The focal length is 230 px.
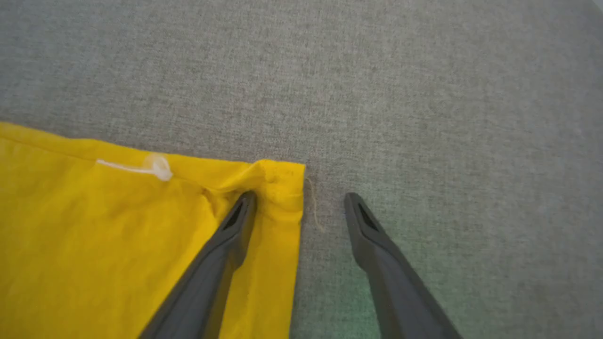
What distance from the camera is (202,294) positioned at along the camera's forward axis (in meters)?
0.061

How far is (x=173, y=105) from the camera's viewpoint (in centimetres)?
10.7

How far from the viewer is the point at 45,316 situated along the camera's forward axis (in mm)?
81

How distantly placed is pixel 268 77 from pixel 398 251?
95mm

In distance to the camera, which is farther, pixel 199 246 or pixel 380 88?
pixel 380 88

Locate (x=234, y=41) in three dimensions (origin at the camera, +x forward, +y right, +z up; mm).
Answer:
(120, -34, 66)

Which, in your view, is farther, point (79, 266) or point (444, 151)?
point (444, 151)

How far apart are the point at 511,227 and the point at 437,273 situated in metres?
0.046

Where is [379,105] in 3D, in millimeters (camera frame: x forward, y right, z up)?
(116, 40, 32)

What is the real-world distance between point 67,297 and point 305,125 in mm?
117

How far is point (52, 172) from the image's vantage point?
0.092 metres

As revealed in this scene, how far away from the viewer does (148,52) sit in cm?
11.4

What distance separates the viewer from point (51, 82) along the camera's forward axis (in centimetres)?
10.6

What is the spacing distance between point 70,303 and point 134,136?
69 mm

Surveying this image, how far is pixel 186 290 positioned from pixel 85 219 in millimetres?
63

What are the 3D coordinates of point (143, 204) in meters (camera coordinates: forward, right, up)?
(0.093, -0.063, -0.015)

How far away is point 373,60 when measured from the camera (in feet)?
0.405

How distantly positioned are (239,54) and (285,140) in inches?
2.05

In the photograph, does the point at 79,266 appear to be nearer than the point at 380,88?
Yes

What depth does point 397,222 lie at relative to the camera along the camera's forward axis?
4.02 inches

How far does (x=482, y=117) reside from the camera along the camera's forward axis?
120 mm
